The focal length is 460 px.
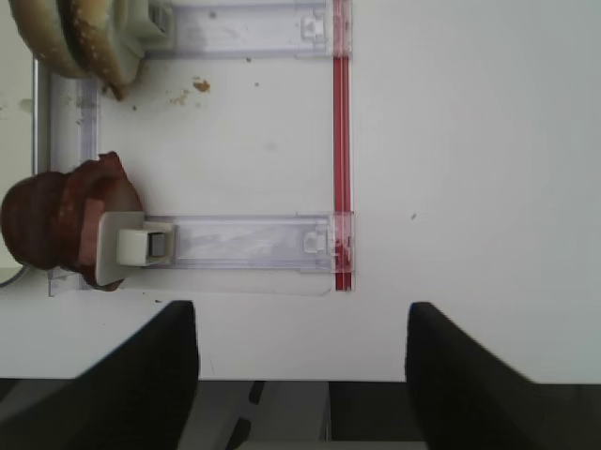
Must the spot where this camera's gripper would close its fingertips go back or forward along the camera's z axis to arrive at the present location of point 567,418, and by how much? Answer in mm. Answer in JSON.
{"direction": "back", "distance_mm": 50}

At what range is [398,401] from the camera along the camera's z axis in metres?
0.300

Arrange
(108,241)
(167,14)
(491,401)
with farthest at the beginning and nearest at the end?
(167,14) → (108,241) → (491,401)

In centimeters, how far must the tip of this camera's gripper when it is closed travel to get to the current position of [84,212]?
16.2

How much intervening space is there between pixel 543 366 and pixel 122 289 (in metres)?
0.267

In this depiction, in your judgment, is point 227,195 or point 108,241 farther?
point 227,195

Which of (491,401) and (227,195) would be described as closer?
(491,401)

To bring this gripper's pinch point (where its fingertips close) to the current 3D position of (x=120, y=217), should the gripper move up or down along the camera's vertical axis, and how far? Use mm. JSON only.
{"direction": "up", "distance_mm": 30}

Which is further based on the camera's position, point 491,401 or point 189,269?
point 189,269

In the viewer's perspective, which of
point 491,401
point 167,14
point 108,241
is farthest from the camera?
point 167,14

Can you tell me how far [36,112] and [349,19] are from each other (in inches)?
7.95

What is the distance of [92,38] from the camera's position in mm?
222

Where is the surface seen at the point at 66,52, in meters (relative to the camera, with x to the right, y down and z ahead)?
(-0.115, -0.077, 0.225)

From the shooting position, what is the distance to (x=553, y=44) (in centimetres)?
28.7

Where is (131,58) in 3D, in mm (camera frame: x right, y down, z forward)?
(-98, -88, 265)

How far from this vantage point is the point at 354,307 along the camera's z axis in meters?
0.288

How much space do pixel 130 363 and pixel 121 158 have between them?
0.237m

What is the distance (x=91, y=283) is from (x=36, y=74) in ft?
0.445

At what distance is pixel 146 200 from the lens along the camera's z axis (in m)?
0.296

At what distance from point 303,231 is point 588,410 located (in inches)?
8.05

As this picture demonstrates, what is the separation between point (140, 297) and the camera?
0.968 ft

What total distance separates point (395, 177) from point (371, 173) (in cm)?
1.5

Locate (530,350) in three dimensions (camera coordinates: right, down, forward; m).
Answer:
(0.139, 0.086, 0.283)

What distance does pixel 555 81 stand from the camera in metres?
0.286

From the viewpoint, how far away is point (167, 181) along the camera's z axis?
29.6cm

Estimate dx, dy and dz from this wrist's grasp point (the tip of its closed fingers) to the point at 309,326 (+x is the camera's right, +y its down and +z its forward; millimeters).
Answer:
(4, 40, 170)

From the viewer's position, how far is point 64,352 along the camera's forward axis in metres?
0.297
